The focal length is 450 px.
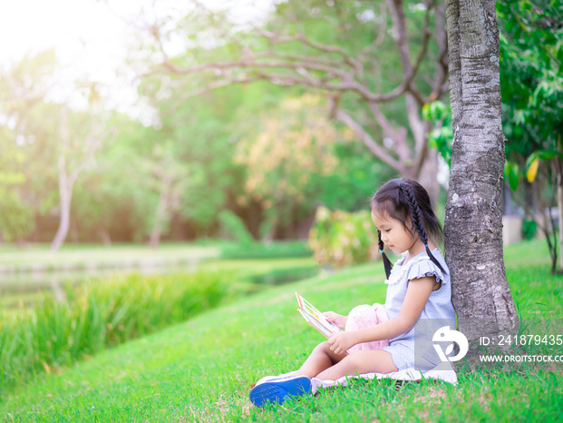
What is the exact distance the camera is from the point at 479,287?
7.37ft

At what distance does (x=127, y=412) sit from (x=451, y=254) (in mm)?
1995

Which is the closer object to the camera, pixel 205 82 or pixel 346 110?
pixel 205 82

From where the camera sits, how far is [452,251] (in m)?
2.32

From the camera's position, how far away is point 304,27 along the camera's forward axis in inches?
421

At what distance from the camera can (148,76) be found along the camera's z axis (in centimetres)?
696

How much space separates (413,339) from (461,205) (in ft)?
2.41

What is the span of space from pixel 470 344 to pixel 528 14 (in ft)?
10.0

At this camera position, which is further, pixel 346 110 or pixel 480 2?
pixel 346 110

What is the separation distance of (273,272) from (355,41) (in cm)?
769

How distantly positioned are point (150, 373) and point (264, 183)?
57.0 feet

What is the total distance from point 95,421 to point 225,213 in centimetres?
2294

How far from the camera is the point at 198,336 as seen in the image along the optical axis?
4980 millimetres

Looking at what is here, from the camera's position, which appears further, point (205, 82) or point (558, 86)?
point (205, 82)

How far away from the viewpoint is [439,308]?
215 centimetres

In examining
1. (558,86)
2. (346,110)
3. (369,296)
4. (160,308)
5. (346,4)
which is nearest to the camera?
(558,86)

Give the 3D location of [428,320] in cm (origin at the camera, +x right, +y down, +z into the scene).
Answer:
(69, 51, 211)

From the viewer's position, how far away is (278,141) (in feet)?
43.2

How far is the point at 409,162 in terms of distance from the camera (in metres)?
9.02

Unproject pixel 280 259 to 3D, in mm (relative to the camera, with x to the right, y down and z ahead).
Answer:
(-46, 2178, 20427)

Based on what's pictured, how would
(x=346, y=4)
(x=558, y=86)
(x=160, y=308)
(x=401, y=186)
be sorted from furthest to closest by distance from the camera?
(x=346, y=4) > (x=160, y=308) > (x=558, y=86) > (x=401, y=186)

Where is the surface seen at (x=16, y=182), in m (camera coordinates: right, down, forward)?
(-9.12, -0.98, 15.16)

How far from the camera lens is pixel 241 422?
2.05 m
